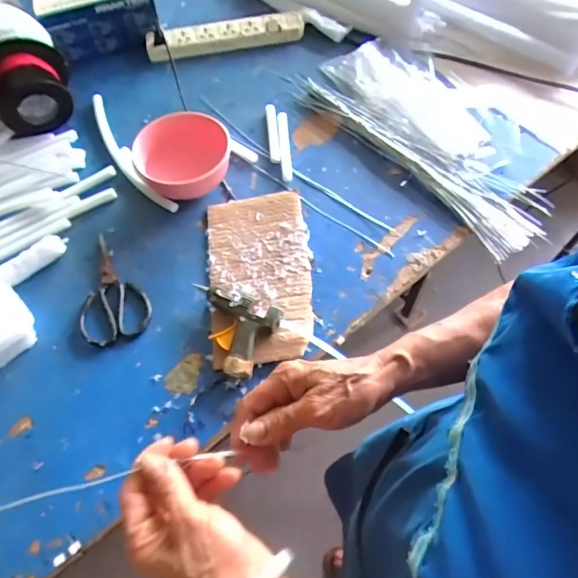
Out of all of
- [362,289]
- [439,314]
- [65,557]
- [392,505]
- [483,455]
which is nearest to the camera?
[483,455]

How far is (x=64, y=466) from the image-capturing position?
55.4cm

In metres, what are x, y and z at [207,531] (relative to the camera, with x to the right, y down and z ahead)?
(-0.047, 0.140, 0.266)

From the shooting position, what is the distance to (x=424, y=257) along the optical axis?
0.69m

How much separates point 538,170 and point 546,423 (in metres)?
0.68

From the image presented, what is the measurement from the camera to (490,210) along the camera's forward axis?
699 mm

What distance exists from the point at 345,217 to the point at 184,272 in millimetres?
263

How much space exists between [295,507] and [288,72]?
39.41 inches

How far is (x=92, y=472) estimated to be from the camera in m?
0.55

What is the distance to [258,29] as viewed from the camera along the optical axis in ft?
3.04

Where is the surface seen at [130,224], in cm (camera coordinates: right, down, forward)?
(-25.1, -10.2, 72.9)

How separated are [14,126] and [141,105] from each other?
0.22 m

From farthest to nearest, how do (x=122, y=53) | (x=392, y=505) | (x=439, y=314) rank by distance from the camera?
1. (x=439, y=314)
2. (x=122, y=53)
3. (x=392, y=505)

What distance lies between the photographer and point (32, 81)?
0.75m

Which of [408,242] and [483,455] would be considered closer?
[483,455]

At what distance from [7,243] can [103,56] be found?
1.467 ft

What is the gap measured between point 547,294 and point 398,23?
0.86 metres

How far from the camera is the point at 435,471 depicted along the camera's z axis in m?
0.28

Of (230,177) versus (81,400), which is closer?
(81,400)

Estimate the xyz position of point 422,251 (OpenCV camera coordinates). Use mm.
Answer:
(200, -56, 692)

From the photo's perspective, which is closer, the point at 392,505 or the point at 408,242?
the point at 392,505

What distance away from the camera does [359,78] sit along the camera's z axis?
846 millimetres

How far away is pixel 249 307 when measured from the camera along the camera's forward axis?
62.5 cm
